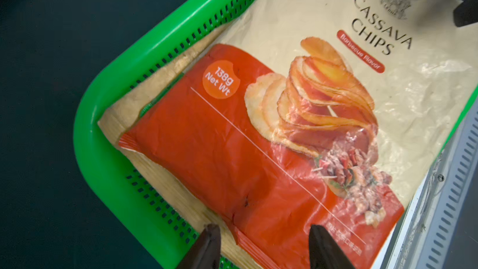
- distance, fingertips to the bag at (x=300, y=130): 0.073m
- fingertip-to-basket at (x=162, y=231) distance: 0.105m
